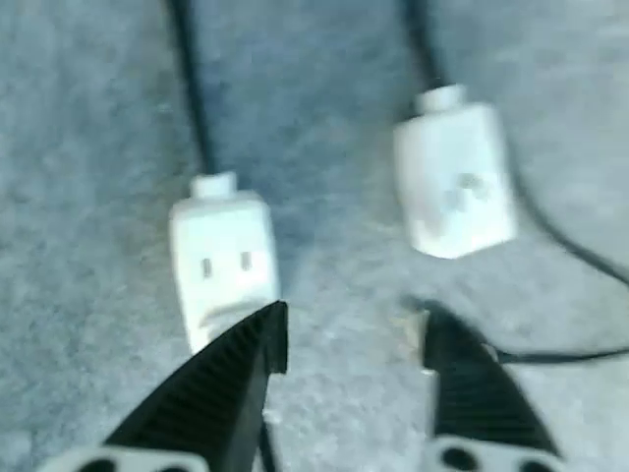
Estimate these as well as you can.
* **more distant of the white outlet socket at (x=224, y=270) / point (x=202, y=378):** The white outlet socket at (x=224, y=270).
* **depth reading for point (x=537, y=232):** 19.1 cm.
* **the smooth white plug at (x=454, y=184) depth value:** 14.7 cm.
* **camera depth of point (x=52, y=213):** 13.4 cm.
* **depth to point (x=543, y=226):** 19.1 cm.
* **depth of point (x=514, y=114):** 17.0 cm.
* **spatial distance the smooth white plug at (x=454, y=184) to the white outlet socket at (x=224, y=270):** 8.0 cm.
